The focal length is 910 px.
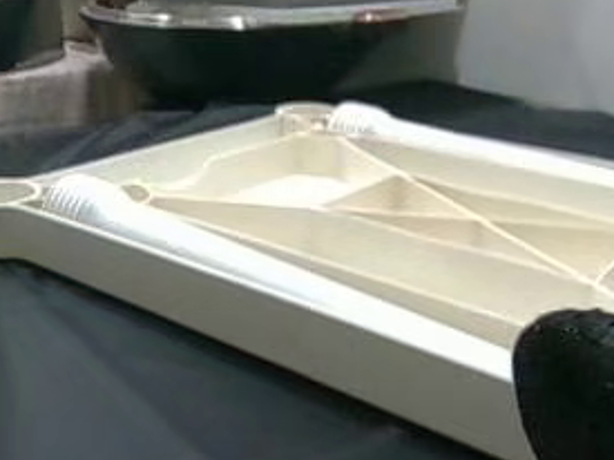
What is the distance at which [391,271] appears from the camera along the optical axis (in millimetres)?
489

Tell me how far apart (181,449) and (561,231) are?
26.4cm

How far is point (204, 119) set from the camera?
0.814 m

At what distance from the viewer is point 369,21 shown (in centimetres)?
92.1

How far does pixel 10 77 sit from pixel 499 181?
0.678 metres

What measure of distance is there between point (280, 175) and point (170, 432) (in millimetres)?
325

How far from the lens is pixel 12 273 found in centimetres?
50.1

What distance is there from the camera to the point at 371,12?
0.921 meters

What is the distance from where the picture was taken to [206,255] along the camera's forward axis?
0.439 metres

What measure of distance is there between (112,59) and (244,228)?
52.2 cm

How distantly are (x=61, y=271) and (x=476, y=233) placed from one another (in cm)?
22.8

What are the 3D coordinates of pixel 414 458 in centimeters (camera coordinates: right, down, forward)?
(4.1, 8.9, 35.4)

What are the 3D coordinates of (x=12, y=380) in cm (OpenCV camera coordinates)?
(-13.0, 6.7, 38.7)

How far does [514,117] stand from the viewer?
0.906 meters

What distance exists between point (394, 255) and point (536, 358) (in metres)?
0.391

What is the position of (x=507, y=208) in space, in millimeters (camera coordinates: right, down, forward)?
(117, -11, 561)

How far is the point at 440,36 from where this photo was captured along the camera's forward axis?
1064 millimetres

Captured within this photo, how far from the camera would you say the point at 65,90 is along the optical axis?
3.646 ft
